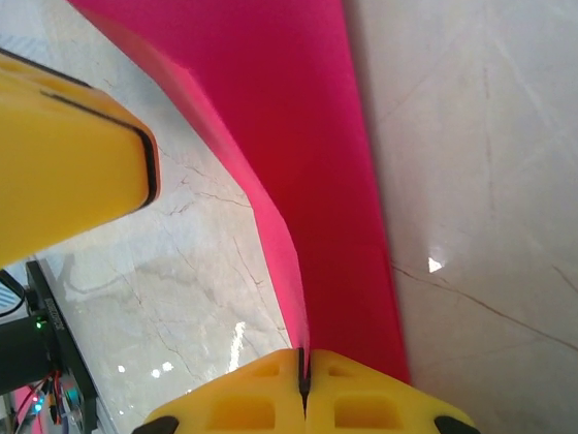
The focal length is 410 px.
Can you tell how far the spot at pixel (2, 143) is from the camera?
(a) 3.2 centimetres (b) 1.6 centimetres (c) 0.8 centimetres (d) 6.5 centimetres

d

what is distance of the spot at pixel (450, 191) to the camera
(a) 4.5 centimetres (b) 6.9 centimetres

b

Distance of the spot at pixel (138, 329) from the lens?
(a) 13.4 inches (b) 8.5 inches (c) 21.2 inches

b

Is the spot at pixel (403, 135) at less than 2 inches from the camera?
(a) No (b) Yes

a

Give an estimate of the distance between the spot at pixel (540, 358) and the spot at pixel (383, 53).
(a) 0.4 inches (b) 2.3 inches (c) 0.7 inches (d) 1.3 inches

b

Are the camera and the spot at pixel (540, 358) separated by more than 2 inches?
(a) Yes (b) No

a

